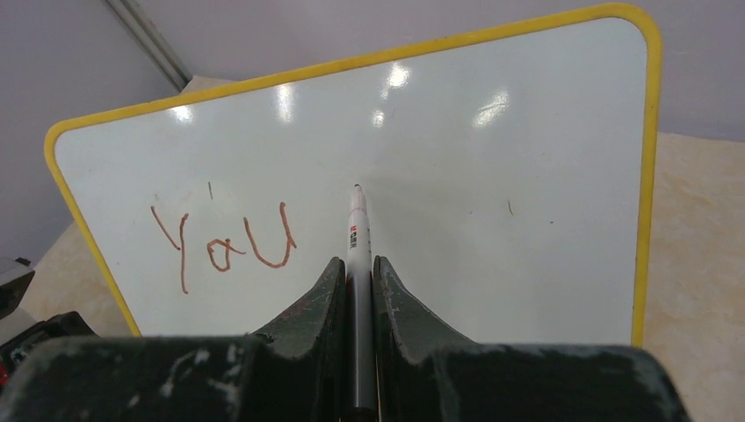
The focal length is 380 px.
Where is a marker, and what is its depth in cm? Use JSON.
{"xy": [363, 389], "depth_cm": 8.6}
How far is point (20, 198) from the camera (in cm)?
53.5
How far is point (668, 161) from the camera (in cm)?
39.2
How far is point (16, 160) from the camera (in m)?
0.521
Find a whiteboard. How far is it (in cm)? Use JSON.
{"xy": [488, 125], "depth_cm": 19.7}
